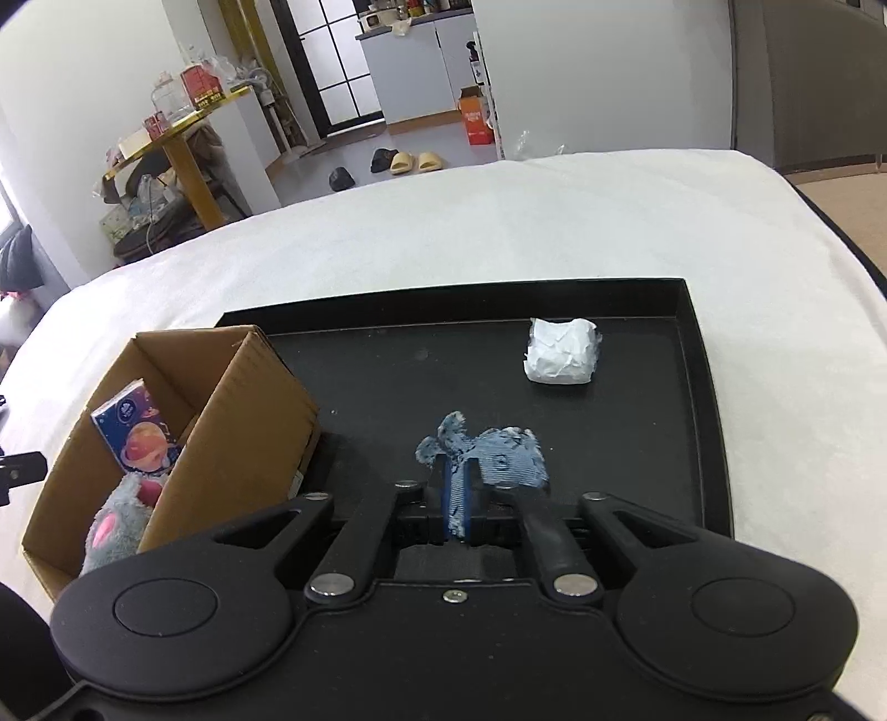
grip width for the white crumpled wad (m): 0.046
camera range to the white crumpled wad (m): 0.241
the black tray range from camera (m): 0.207
